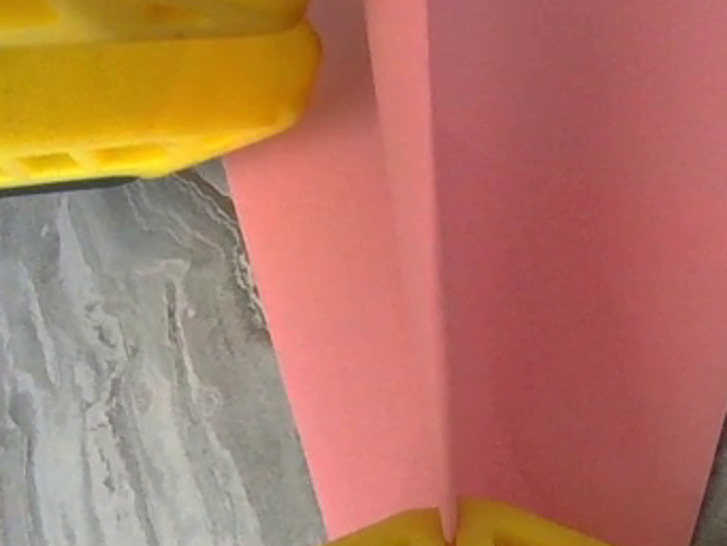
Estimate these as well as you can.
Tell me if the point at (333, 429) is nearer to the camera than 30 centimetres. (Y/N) Y.
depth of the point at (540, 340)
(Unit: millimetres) 104 millimetres.
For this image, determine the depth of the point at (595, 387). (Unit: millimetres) 99 millimetres.
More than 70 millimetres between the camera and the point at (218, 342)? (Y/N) Y.
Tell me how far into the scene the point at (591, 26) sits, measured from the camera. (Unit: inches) 4 inches.
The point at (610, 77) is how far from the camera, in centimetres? 11 centimetres.
